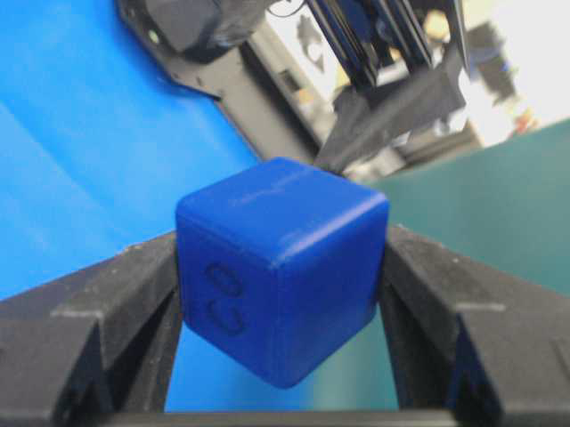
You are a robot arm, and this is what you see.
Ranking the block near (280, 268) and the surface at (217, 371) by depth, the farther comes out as the surface at (217, 371).
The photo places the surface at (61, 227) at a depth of 45.7 cm.
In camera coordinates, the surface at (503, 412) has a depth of 6.8 cm.
